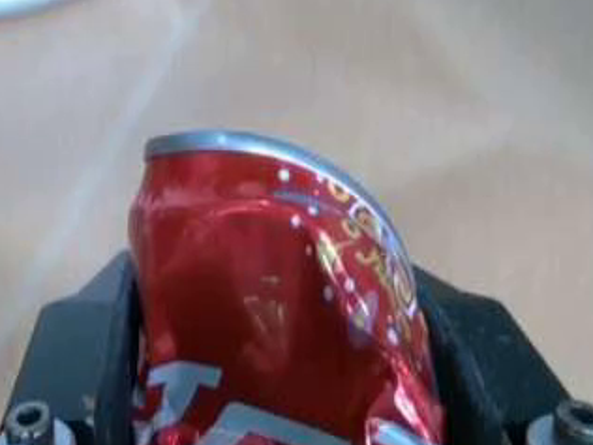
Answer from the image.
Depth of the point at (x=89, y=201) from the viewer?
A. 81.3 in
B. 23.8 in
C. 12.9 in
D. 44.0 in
C
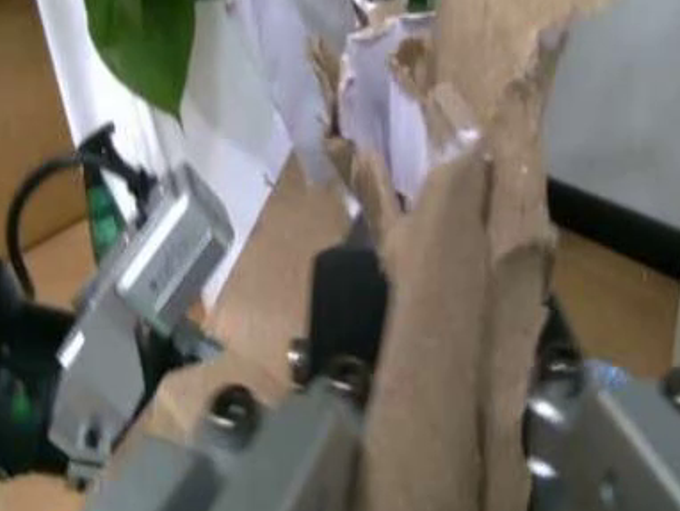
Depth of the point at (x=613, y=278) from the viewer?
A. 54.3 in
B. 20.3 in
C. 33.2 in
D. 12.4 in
C
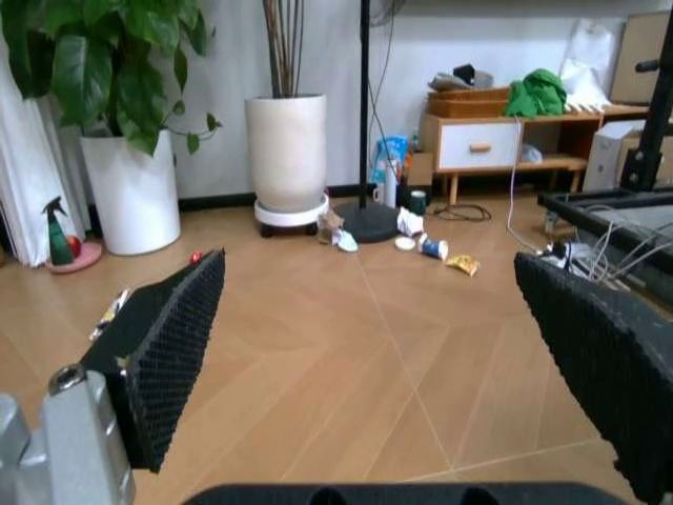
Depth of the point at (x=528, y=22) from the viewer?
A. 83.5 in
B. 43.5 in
A
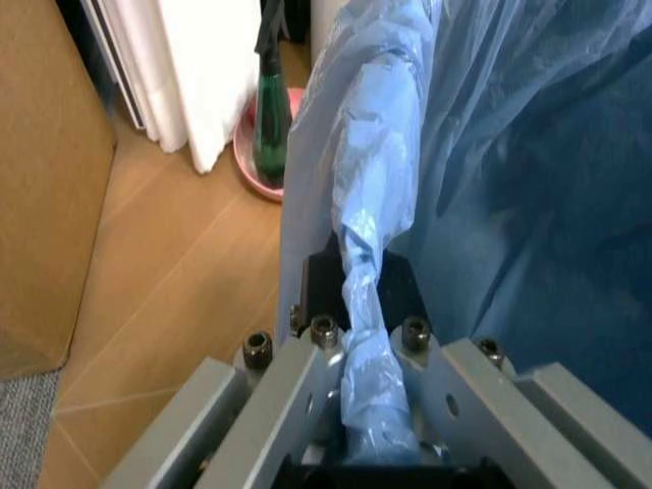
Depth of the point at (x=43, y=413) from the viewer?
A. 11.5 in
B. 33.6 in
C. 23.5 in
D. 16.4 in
D
